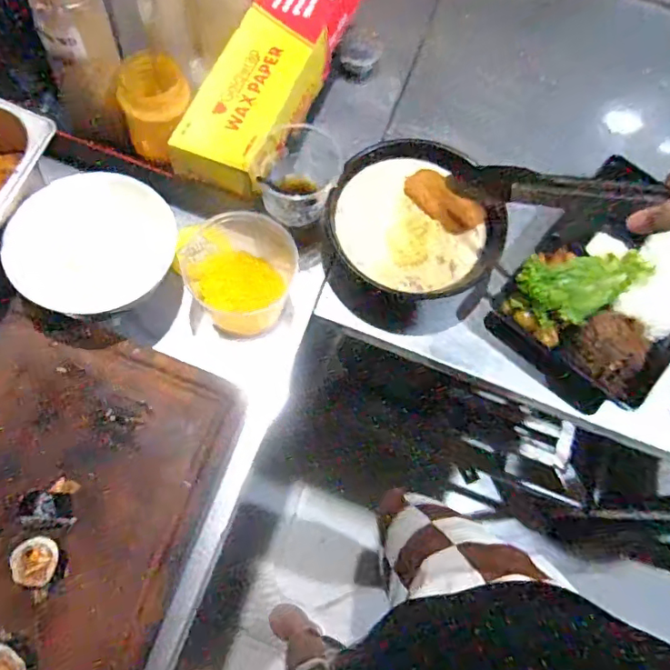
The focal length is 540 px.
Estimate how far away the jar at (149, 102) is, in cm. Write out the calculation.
Opposite edges: (154, 53), (154, 164)
Actual span ≈ 12.7 cm
Apparent span = 164 − 53 = 111 px
Distance = focal length × actual span / apparent span = 540 × 12.7 / 111 = 61.8 cm
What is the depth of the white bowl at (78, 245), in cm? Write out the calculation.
Opposite edges: (0, 245), (176, 245)
Actual span ≈ 18.8 cm
Apparent span = 176 − 0 = 176 px
Distance = focal length × actual span / apparent span = 540 × 18.8 / 176 = 57.7 cm
